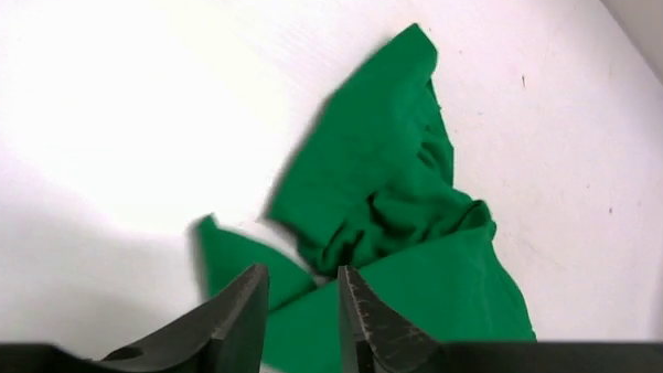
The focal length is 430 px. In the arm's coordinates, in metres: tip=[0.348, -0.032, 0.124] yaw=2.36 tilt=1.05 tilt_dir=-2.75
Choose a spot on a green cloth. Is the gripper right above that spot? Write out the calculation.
Green cloth: pixel (403, 211)
Spot straight below the gripper: (197, 263)
Gap right in the image ~ 0.132 m
Gap up in the image ~ 0.033 m
Image right, in the arm's axes = (cos(yaw), sin(yaw)) = (cos(2.36), sin(2.36)) = (-0.710, 0.704)
Image up, in the arm's axes = (-sin(yaw), cos(yaw)) = (-0.704, -0.710)
Move = gap right * image right + gap up * image up = 0.132 * (-0.710, 0.704) + 0.033 * (-0.704, -0.710) = (-0.117, 0.069) m
Target = tip + move = (0.348, -0.032) + (-0.117, 0.069) = (0.231, 0.037) m
Length of the move = sqrt((-0.117)**2 + 0.069**2) = 0.136 m
Lined up (within 0.02 m)? 0.136 >= 0.02, so no
